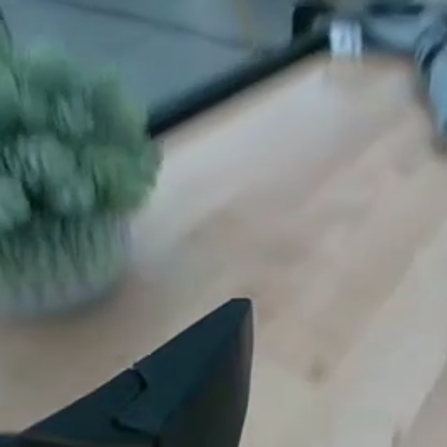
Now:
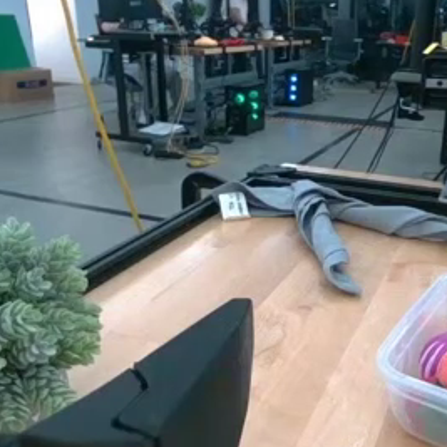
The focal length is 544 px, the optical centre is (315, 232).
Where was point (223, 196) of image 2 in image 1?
[336, 30]
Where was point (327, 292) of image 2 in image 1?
[437, 153]
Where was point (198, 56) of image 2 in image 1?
out of view
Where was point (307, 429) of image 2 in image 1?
[382, 309]
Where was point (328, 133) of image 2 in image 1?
out of view
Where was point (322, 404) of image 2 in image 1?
[405, 282]
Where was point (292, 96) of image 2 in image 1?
out of view
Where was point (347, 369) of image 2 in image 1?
[443, 245]
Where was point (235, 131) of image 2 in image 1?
out of view
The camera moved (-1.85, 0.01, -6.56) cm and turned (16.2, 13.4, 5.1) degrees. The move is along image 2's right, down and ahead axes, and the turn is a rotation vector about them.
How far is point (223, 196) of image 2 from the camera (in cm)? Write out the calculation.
Same point in image 1: (336, 30)
Lens distortion: small
With the camera's turn undone = (336, 30) rotated by (-16.2, -13.4, -5.1) degrees = (199, 195)
Disparity in x = 199 - 223 = -24 px
Pixels from centre = 199 - 315 = -116 px
Depth = (focal length · move right - pixels from centre · move ahead) / disparity = (544 · (-1.85) - (-116) · (-6.56)) / (-24) = (-1006.4 - 760.96) / (-24) = -1767.36 / (-24) = 73.6 cm
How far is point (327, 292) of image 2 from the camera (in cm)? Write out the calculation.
Same point in image 1: (437, 153)
Lens distortion: small
With the camera's turn undone = (437, 153) rotated by (-16.2, -13.4, -5.1) degrees = (307, 304)
Disparity in x = 307 - 327 = -20 px
Pixels from centre = 307 - 315 = -8 px
Depth = (focal length · move right - pixels from centre · move ahead) / disparity = (544 · (-1.85) - (-8) · (-6.56)) / (-20) = (-1006.4 - 52.48) / (-20) = -1058.88 / (-20) = 52.9 cm
